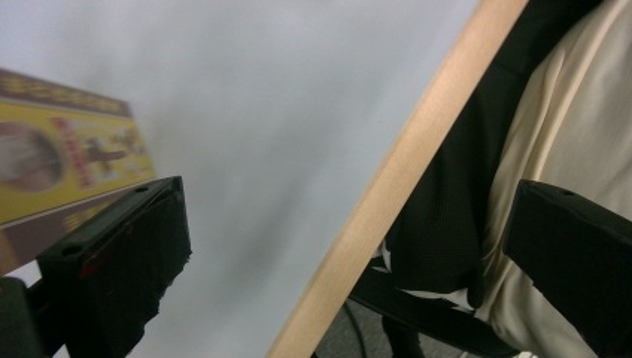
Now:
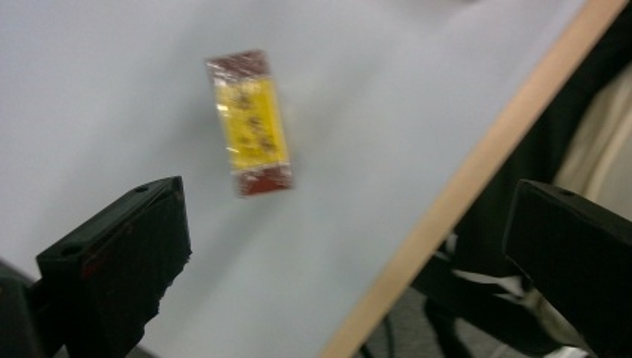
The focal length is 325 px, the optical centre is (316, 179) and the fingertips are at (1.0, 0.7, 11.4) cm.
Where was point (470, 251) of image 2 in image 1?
[406, 268]
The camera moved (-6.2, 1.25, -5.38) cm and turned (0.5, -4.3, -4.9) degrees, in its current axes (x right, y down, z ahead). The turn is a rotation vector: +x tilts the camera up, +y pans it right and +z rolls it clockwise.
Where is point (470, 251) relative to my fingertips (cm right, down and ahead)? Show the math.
Match in image 1: (406, 268)
Lens distortion: small
Corrected for the turn = (406, 268) rotated by (-0.5, 4.3, 4.9) degrees = (425, 282)
Disparity in x = 425 − 470 = -45 px
Pixels from centre = 425 − 316 = 109 px
Depth = (focal length × move right − pixels from centre × move ahead) / disparity = (325 × (-6.2) − 109 × (-5.38)) / (-45) = (-2015 − (-586.42)) / (-45) = -1428.58 / (-45) = 31.7 cm
Right of the camera = (x − centre x) × depth / focal length = (470 − 316) × 31.7 / 325 = 15.0 cm
Down from the camera = (y − centre y) × depth / focal length = (251 − 179) × 31.7 / 325 = 7.0 cm
Offset = (right, down, depth) − fingertips = (15.0, 7.0, 31.7) − (1.0, 0.7, 11.4) = (14.0, 6.3, 20.3) cm
Is that point where the fingertips would close? no
